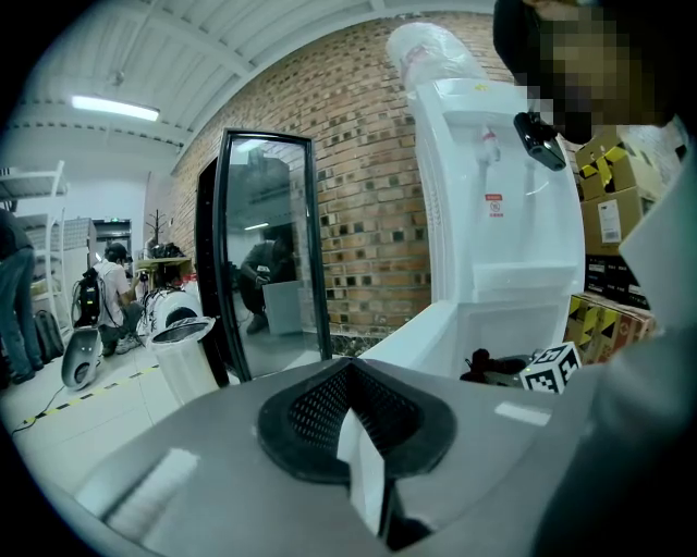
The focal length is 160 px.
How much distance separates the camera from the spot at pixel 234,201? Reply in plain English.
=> Its depth is about 481 mm.
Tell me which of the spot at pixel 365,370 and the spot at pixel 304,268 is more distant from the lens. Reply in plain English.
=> That's the spot at pixel 304,268.
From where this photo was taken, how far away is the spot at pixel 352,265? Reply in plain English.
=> 750 mm from the camera.
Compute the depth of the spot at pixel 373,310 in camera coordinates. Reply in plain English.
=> Approximately 737 mm.
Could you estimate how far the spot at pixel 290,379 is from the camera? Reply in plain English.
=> Roughly 80 mm.
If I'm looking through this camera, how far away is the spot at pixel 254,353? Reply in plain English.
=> The camera is 536 mm from the spot at pixel 254,353.
